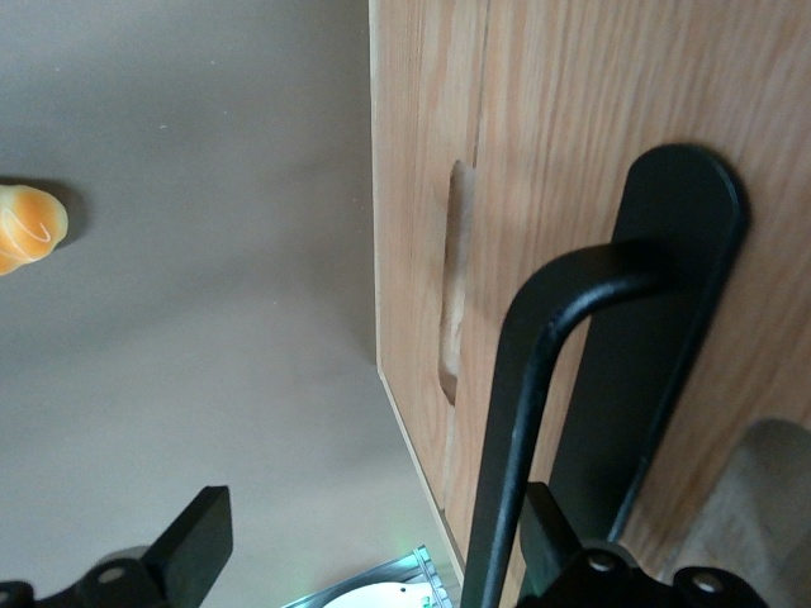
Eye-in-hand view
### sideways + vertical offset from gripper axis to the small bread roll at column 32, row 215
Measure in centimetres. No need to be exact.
left by 20 cm; up by 9 cm

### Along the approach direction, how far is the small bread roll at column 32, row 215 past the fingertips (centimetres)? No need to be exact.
approx. 13 cm

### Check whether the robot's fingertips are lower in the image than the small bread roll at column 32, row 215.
yes

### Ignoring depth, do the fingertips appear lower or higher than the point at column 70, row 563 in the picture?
higher

